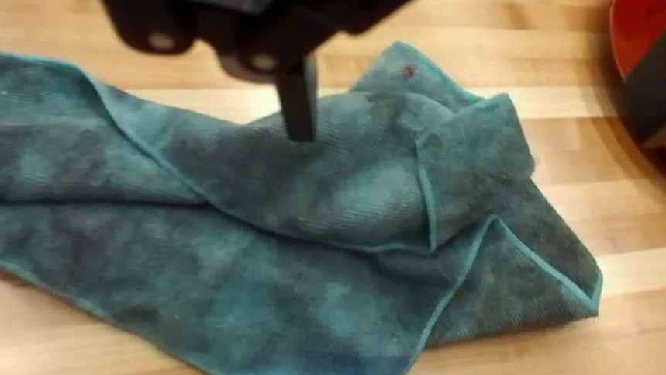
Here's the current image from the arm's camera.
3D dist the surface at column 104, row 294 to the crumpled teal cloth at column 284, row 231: 71mm.
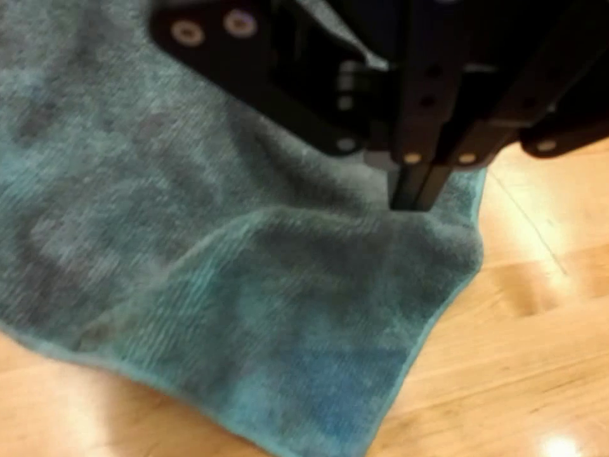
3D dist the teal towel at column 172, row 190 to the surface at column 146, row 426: 85mm.
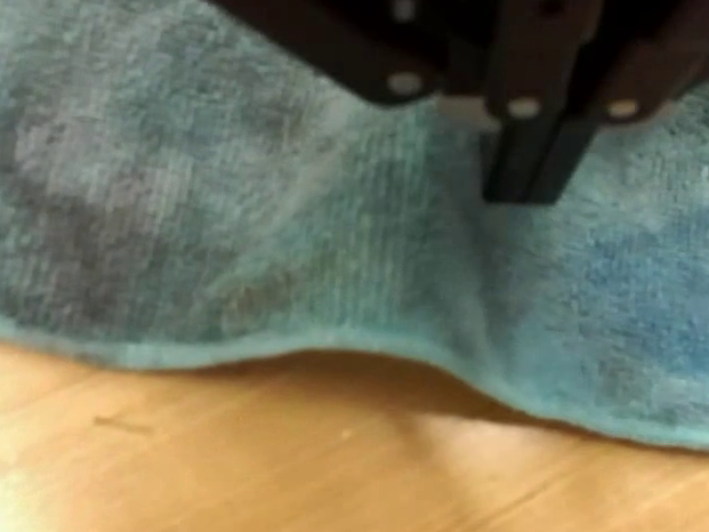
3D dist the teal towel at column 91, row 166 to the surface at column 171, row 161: 16mm.
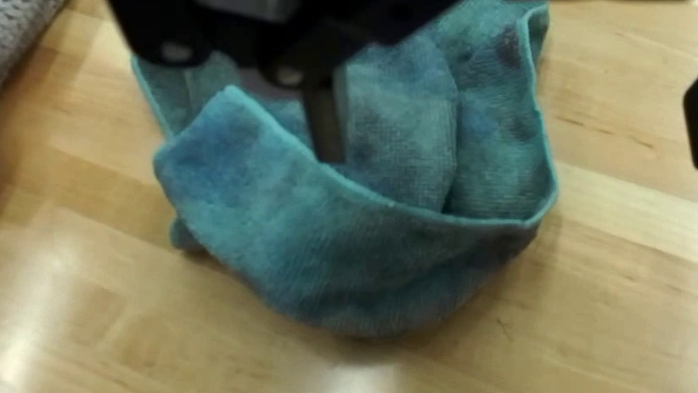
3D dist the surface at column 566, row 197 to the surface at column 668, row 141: 48mm.
